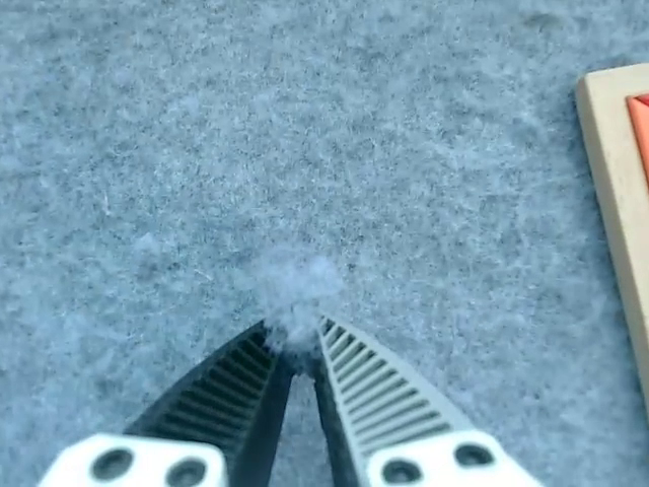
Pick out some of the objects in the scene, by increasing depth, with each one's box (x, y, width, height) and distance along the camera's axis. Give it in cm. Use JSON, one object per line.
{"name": "orange block", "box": [627, 95, 22, 88], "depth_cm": 12.8}
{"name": "wooden tray", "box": [577, 64, 72, 342], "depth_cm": 12.9}

